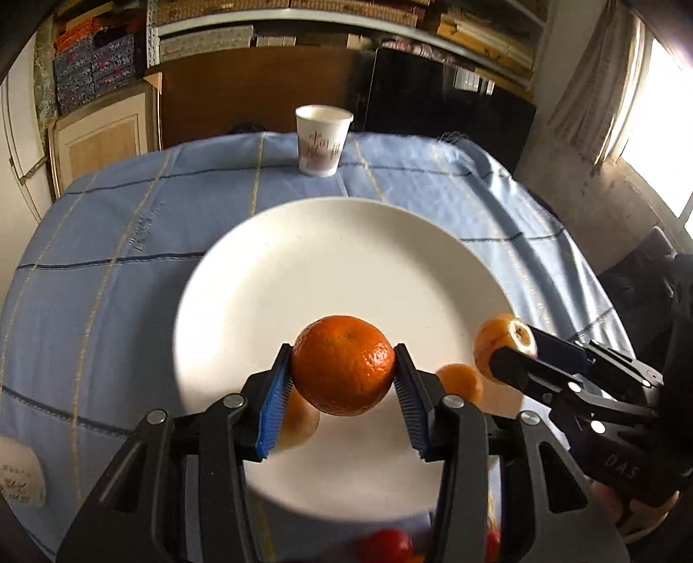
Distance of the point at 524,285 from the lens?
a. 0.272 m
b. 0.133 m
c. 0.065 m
a
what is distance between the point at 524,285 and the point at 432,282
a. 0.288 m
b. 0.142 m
b
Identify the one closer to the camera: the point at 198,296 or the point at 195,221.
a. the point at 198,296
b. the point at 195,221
a
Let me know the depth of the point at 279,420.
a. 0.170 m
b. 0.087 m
b
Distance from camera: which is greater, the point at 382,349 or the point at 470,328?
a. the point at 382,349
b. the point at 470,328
b
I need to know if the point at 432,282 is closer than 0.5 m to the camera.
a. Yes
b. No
a
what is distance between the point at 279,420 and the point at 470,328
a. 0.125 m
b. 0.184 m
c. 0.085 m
b
